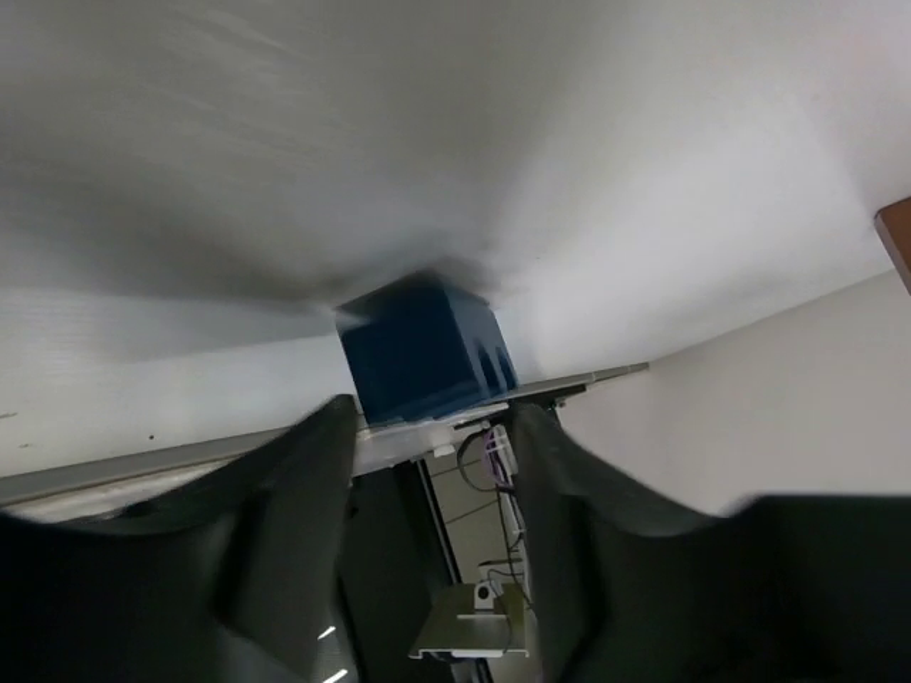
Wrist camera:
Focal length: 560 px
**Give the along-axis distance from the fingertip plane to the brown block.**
12.0 cm

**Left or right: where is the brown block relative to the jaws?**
right

